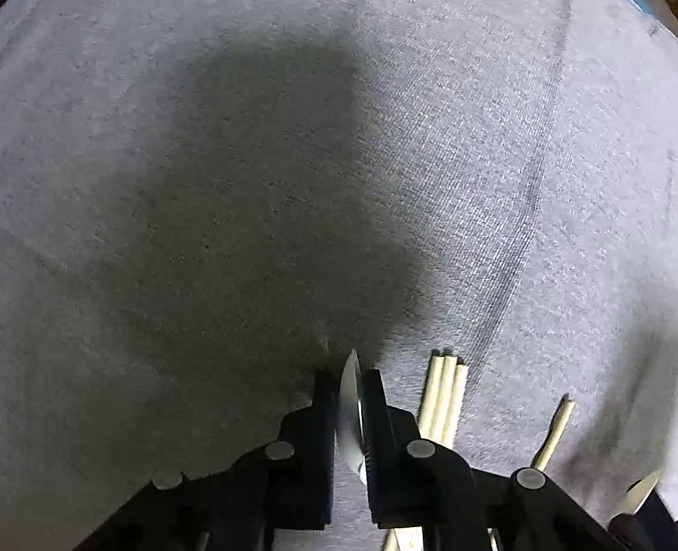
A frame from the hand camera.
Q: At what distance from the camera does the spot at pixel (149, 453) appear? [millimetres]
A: Approximately 121mm
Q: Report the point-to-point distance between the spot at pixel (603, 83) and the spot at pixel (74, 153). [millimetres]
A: Approximately 297mm
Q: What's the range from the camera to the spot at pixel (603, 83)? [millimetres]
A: Approximately 154mm
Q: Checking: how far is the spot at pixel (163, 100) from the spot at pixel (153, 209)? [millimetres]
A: Approximately 52mm
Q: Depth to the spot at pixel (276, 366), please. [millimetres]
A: Approximately 128mm
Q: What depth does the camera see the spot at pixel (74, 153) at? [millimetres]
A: Approximately 127mm
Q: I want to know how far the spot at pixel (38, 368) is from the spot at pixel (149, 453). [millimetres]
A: Approximately 70mm
